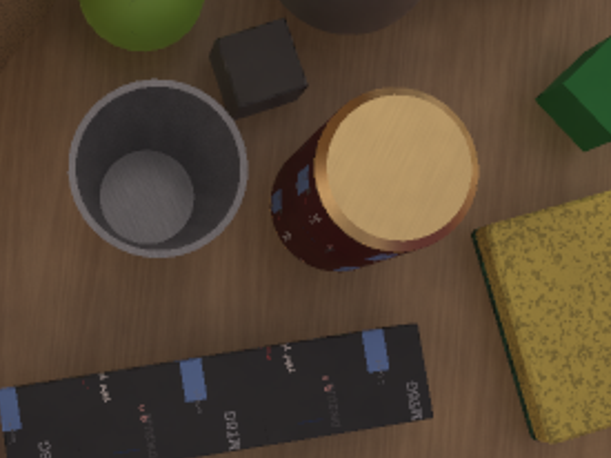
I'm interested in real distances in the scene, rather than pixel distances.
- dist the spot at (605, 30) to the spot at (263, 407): 26.4 centimeters.
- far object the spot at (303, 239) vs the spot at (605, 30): The spot at (605, 30).
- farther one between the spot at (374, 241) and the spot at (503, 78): The spot at (503, 78).
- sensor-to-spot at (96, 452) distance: 52.9 centimeters.
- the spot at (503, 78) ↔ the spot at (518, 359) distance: 14.2 centimeters.
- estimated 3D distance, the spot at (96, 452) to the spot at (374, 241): 16.2 centimeters.
